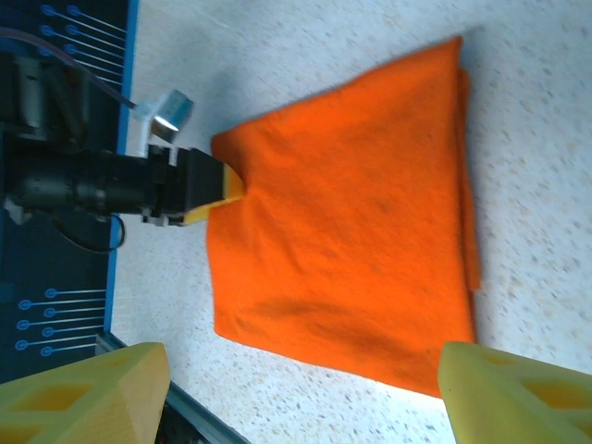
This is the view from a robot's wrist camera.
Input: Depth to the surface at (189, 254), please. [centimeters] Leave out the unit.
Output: 47.8
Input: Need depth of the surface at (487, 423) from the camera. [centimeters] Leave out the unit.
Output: 7.1
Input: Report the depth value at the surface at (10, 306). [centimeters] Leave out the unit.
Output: 63.5
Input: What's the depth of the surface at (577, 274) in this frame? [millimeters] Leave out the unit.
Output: 186
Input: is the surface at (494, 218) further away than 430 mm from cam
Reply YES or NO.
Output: NO
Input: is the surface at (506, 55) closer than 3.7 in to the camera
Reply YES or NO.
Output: NO
